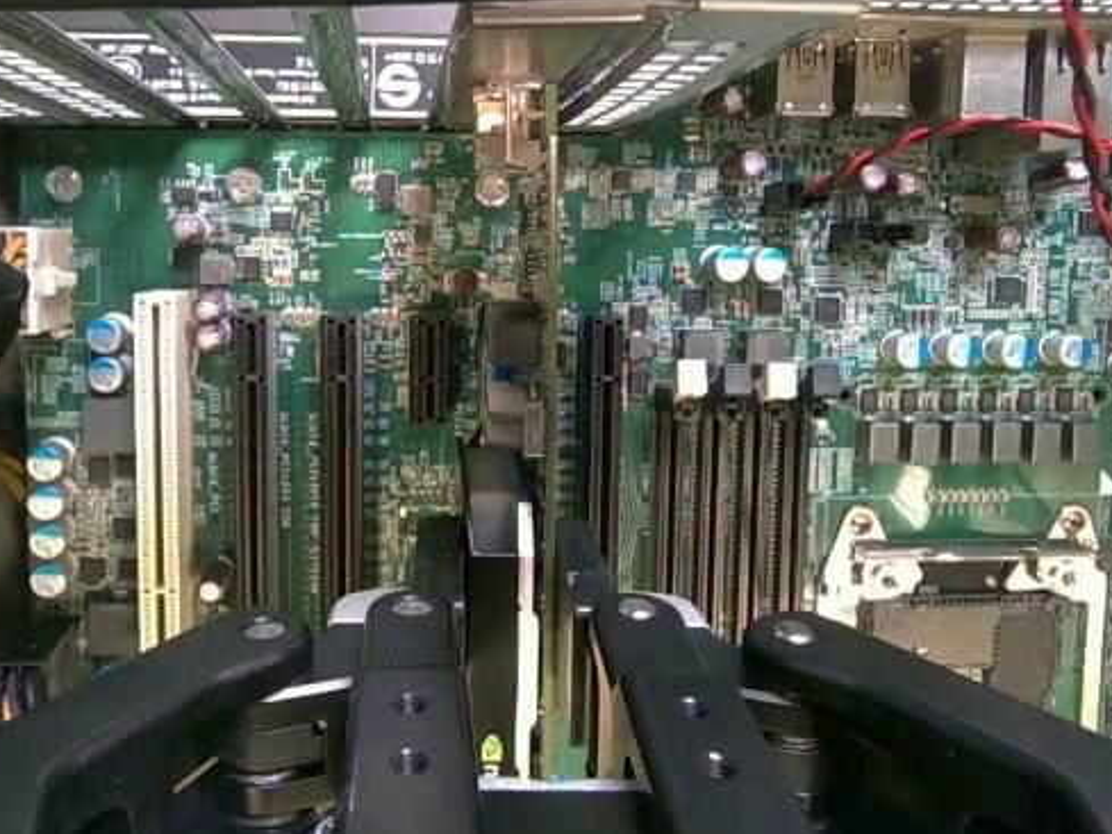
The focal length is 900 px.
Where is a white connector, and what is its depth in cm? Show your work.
Pixel: (39, 251)
Opposite edges: (28, 228), (28, 332)
Size in the image = 332 - 228 = 104 px
Real size ≈ 2.2 cm
Distance from the camera = focal length × real size / size in the image = 900 × 2.2 / 104 = 19.0 cm
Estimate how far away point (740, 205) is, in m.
0.215
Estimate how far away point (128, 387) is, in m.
0.210
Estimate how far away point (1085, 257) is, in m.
0.220
